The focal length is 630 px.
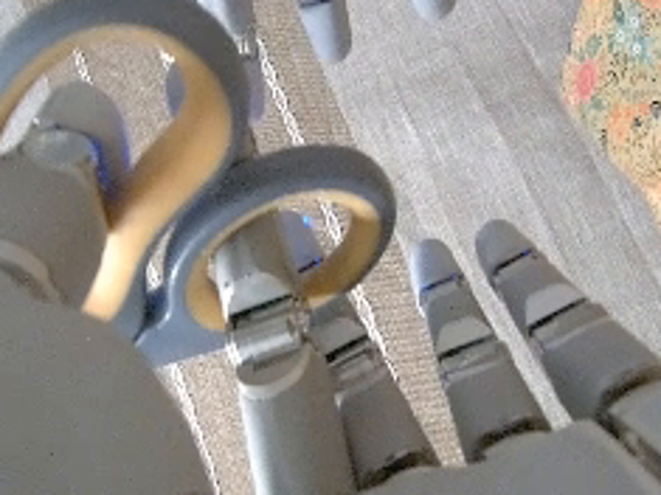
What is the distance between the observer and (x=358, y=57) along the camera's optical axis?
26.69 inches

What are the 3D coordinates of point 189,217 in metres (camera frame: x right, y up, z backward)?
(-0.027, 0.005, -0.119)

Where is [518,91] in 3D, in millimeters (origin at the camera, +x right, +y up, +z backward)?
(180, 135, -618)

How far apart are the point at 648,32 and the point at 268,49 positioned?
43.7 cm

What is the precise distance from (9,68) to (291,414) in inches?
2.72

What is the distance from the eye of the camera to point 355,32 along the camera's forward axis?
684 mm

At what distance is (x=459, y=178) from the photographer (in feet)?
2.03

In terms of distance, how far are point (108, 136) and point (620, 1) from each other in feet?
1.15

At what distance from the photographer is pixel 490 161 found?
61.3cm

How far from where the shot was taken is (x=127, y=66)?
2.540ft

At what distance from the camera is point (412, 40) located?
0.66 meters

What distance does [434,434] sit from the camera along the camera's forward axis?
0.58m

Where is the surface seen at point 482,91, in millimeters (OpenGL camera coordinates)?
(148, 137, -630)

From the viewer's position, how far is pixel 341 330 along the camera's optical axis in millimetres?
137

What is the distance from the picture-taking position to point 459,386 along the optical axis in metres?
0.12
